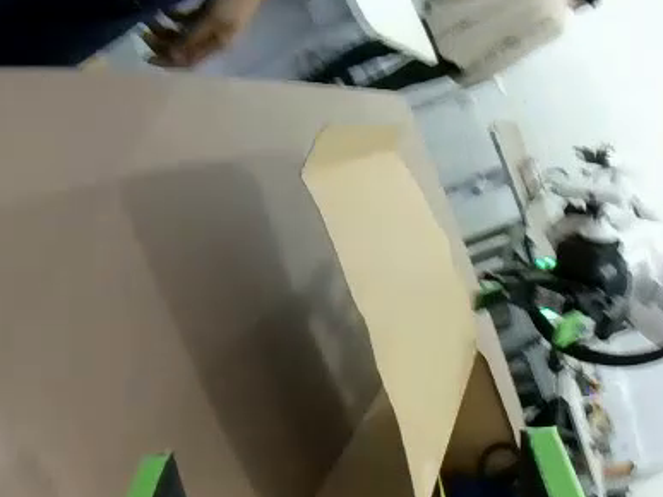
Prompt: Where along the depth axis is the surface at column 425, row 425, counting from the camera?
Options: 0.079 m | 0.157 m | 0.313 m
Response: 0.313 m

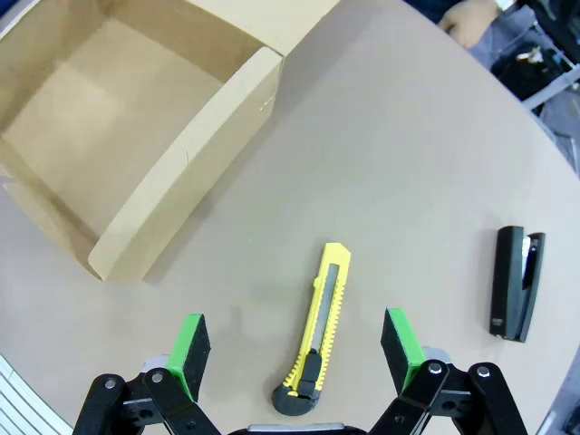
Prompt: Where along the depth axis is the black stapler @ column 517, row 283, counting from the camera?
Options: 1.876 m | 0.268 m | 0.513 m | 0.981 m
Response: 0.268 m

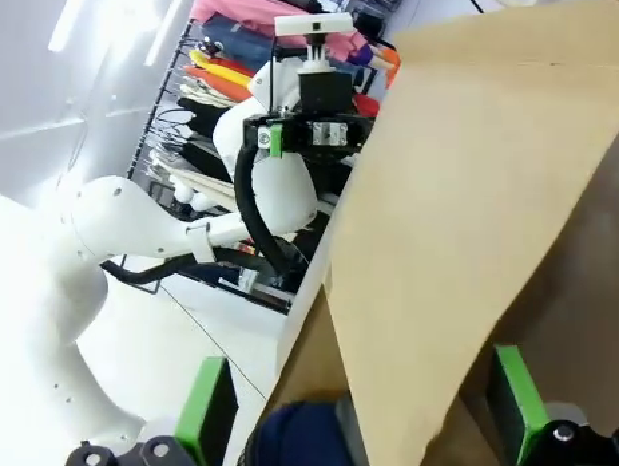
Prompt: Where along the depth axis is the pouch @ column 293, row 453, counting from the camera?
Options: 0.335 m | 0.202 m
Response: 0.335 m

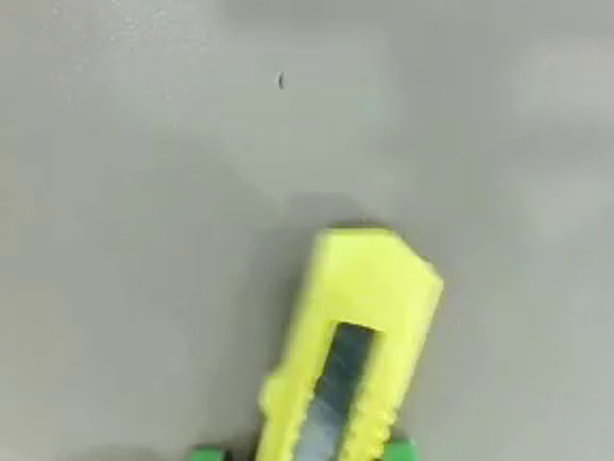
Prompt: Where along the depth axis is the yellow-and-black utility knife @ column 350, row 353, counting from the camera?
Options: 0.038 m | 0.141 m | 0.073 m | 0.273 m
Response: 0.141 m

